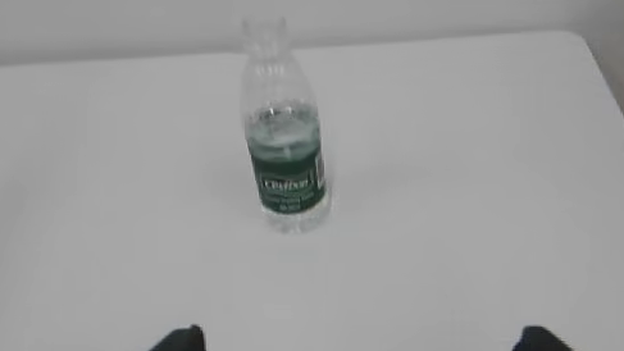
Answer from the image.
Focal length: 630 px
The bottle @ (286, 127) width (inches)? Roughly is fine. 2 inches.
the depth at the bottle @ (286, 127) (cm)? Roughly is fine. 45 centimeters.
